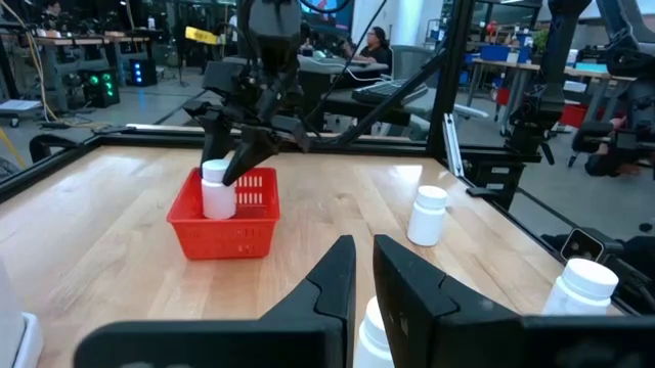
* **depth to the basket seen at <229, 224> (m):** 0.3
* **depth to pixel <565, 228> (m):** 2.2
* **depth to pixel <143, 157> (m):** 0.6
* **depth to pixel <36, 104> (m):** 3.5
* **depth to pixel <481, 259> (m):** 0.4
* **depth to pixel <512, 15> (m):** 4.2
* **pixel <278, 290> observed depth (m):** 0.3
